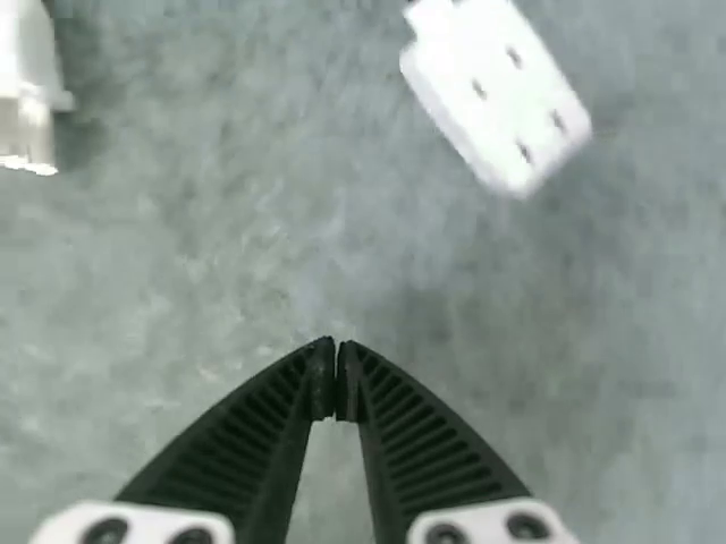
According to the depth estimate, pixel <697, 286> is 18.7 centimetres from the camera.
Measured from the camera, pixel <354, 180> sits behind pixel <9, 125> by 3.0 centimetres.
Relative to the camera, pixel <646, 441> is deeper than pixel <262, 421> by 10.0 centimetres.
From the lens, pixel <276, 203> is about 14.6 centimetres away.
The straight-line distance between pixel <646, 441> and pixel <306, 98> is 17.7 centimetres.
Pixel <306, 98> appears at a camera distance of 14.0 centimetres.
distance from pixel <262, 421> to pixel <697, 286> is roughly 16.7 centimetres
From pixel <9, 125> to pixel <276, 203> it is 6.5 centimetres.
